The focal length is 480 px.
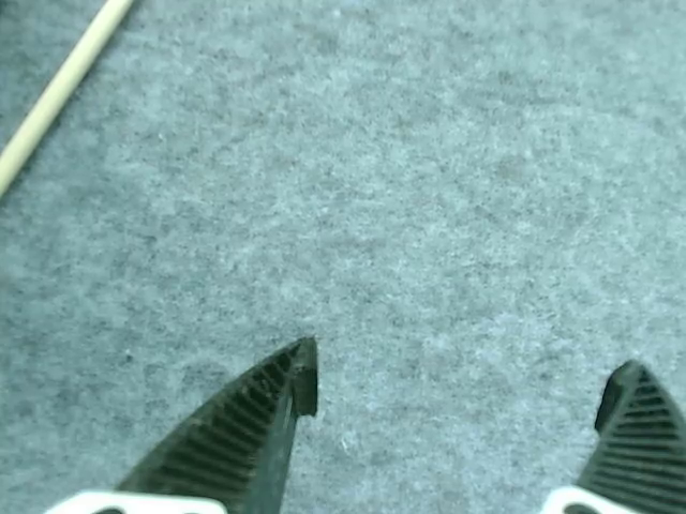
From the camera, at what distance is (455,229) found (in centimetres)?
15.9

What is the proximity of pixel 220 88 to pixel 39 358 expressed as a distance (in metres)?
0.10

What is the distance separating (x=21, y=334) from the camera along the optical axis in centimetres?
14.0

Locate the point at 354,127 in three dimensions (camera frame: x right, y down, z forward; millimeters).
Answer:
(1, -44, 162)

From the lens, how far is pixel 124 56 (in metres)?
0.16

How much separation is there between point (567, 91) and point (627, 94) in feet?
0.07

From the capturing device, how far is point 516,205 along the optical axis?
16.3cm

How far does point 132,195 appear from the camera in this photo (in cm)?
15.1

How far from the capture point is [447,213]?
0.524ft

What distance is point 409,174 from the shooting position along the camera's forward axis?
0.528ft

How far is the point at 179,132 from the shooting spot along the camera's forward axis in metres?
0.16

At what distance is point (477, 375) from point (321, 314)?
0.172ft

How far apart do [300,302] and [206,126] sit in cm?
6.5

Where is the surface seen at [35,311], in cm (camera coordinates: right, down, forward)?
(-9.3, 1.6, 14.2)

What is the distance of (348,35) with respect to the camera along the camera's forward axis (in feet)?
0.55

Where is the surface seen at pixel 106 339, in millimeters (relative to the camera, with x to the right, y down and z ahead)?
(-72, 24, 142)

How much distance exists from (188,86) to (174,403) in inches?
3.95
